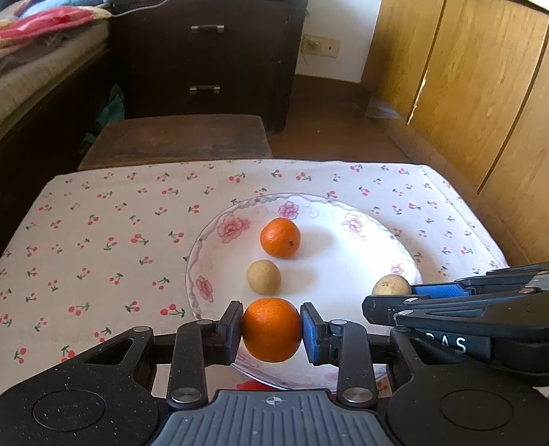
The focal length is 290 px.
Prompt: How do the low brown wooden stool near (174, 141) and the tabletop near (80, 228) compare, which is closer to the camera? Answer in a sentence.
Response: For the low brown wooden stool near (174, 141) versus the tabletop near (80, 228), closer to the camera is the tabletop.

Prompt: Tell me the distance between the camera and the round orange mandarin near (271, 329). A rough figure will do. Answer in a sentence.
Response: The distance from the camera to the round orange mandarin near (271, 329) comes out to 13 centimeters.

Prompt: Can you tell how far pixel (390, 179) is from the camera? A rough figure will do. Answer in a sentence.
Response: Pixel (390, 179) sits 38 centimeters from the camera.

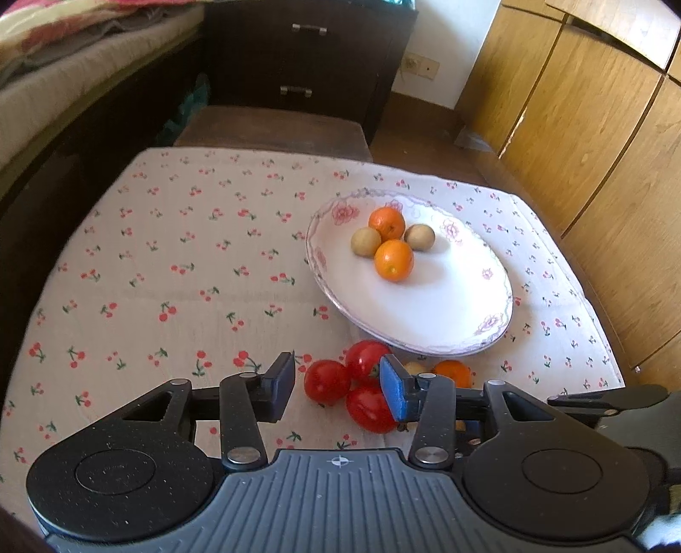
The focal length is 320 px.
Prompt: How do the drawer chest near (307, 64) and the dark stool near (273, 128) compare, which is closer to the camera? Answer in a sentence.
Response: For the drawer chest near (307, 64) versus the dark stool near (273, 128), closer to the camera is the dark stool.

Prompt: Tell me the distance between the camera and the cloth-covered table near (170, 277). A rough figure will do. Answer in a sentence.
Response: The distance from the camera to the cloth-covered table near (170, 277) comes out to 22 centimeters.

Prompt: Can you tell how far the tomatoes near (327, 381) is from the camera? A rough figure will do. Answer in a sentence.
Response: The tomatoes near (327, 381) sit 18 centimeters from the camera.

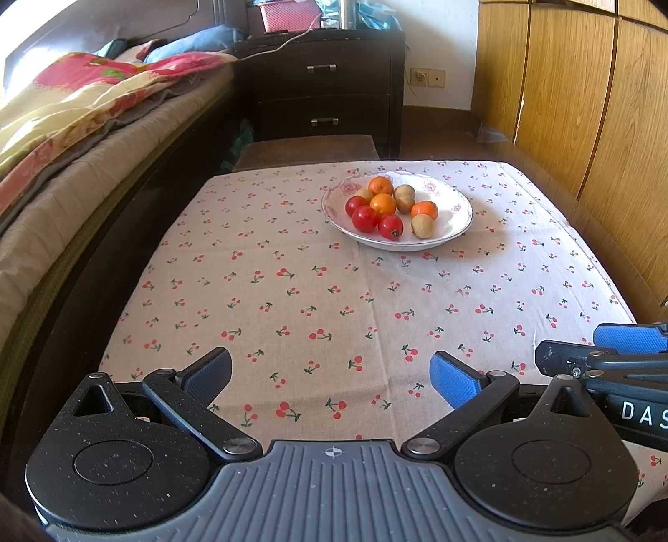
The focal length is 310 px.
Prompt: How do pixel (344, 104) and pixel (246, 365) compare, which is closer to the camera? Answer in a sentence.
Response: For pixel (344, 104) versus pixel (246, 365), closer to the camera is pixel (246, 365).

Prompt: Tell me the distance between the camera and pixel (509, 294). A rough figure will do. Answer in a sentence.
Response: The distance from the camera to pixel (509, 294) comes out to 29 centimeters.

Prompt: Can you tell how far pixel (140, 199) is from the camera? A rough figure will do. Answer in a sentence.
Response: Pixel (140, 199) sits 38 centimeters from the camera.

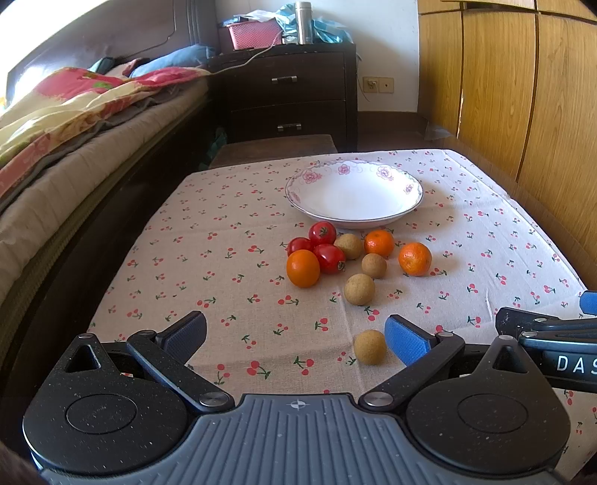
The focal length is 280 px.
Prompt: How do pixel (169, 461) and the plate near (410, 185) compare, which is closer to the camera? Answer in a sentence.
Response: For pixel (169, 461) versus the plate near (410, 185), closer to the camera is pixel (169, 461).

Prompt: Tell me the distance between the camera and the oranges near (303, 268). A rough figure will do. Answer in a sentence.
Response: The distance from the camera to the oranges near (303, 268) comes out to 26 centimeters.

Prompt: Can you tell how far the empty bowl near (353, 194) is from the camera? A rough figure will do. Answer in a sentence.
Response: The empty bowl near (353, 194) sits 40 centimeters from the camera.

